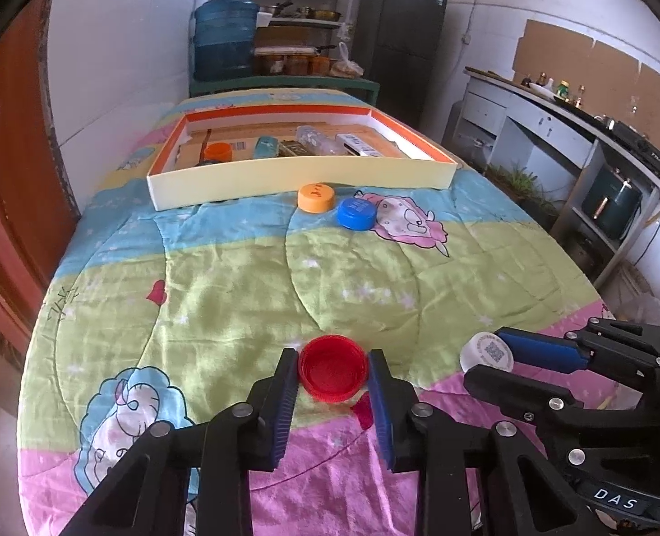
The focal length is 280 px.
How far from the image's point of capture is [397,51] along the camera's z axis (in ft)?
5.41

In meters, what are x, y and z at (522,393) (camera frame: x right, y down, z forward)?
(0.082, 0.052, 0.089)

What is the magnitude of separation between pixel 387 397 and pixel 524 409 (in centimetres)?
6.5

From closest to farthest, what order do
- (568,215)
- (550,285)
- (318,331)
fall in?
(318,331), (550,285), (568,215)

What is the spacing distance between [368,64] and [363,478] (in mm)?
2356

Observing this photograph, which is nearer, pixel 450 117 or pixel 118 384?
pixel 118 384

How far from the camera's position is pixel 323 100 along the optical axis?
0.59 metres

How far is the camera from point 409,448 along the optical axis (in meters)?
0.06

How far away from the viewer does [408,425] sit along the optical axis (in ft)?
0.23

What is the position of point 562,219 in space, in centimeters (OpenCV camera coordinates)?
(104.0, -24.1, 91.6)

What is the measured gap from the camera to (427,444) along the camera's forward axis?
6.0cm

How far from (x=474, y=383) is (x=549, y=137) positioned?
4.343 feet

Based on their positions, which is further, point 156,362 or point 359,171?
point 359,171

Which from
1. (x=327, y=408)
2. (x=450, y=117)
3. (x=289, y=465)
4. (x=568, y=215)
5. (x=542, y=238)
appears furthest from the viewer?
(x=450, y=117)

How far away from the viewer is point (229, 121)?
0.36 m

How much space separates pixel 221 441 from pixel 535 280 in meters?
0.25

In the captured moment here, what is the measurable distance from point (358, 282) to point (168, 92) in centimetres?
72.3

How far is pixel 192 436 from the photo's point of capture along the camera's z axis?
6.5 centimetres

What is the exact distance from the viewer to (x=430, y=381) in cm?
12.5

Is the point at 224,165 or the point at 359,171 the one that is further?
the point at 359,171

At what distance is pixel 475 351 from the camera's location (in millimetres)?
122

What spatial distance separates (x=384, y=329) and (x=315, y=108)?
38.0cm

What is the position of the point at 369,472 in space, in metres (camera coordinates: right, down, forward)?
(0.016, 0.083, 0.091)
